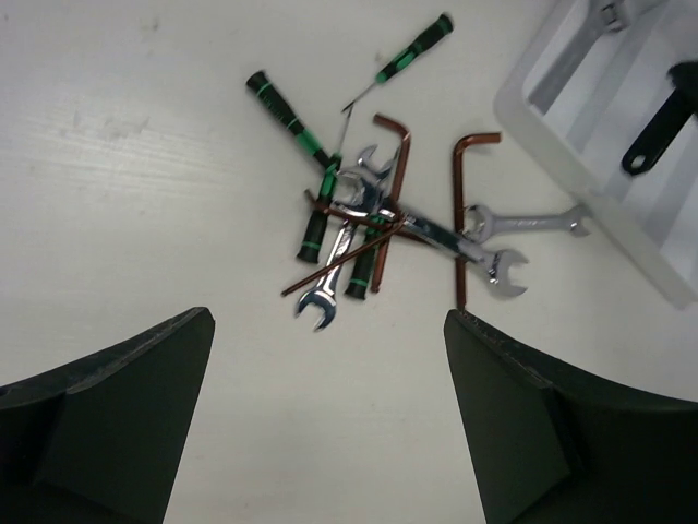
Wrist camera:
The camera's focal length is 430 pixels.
Seen from the camera, does reaching the open-end wrench at (491, 224) from its left put the hand between the small silver wrench at (321, 295) and the open-end wrench at (491, 224)? yes
Which direction word would mislead someone about where the small silver wrench at (321, 295) is relative to the open-end wrench at (491, 224), right or left? right
